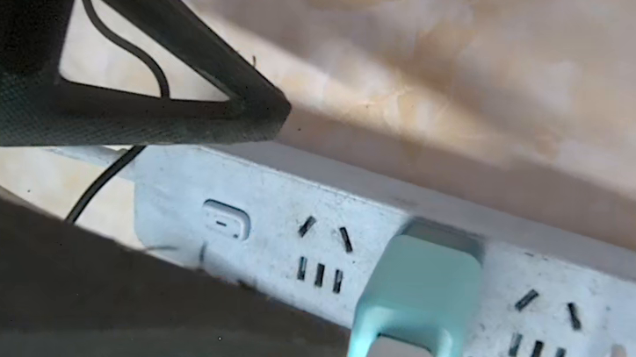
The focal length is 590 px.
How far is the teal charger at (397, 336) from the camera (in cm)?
14.0
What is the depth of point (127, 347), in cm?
8.9
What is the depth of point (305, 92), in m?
0.212
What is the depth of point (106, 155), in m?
0.243
